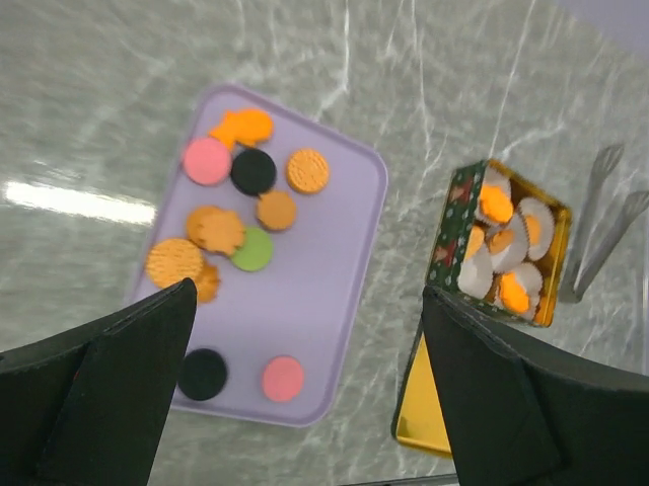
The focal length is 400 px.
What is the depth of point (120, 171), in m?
0.352
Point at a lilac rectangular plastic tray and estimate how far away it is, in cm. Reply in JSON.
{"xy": [291, 308], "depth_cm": 41.0}
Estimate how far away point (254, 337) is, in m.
0.392
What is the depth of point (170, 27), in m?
0.376
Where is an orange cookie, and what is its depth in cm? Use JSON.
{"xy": [276, 207], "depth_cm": 39.3}
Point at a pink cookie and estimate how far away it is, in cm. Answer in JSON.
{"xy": [208, 159], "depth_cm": 37.3}
